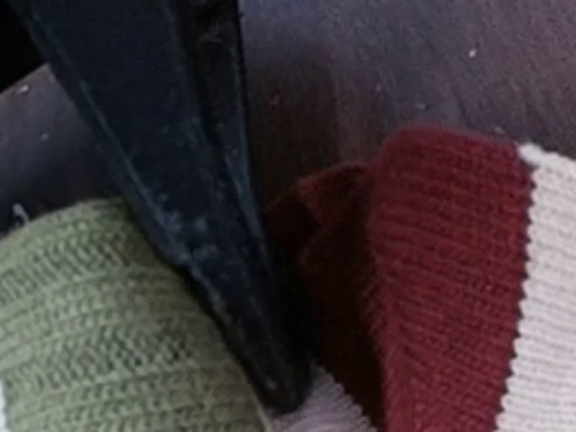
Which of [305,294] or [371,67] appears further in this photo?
[371,67]

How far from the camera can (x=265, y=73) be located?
0.145 metres

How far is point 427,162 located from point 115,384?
4.6 centimetres

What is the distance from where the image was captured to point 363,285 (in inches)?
3.94

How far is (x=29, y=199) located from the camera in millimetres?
162

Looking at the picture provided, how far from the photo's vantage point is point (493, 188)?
88 mm

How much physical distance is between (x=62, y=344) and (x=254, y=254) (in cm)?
2.5

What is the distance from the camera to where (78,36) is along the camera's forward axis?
8.0 centimetres

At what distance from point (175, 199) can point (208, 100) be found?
0.012m

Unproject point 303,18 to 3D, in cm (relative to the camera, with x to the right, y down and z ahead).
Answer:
(0.4, -3.9, 14.7)

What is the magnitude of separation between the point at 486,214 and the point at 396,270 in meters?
0.014

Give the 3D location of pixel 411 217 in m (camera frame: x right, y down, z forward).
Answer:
(0.016, 0.000, 0.094)

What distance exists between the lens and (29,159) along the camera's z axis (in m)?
0.168

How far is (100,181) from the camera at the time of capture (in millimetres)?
154

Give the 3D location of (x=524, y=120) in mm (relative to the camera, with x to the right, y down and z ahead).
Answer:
(38, -16, 117)

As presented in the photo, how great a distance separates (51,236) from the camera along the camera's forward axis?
88mm

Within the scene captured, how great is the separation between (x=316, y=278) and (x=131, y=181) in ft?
0.110

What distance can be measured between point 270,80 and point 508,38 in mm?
46

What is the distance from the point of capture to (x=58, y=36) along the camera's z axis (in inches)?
3.14

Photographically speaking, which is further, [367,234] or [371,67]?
[371,67]
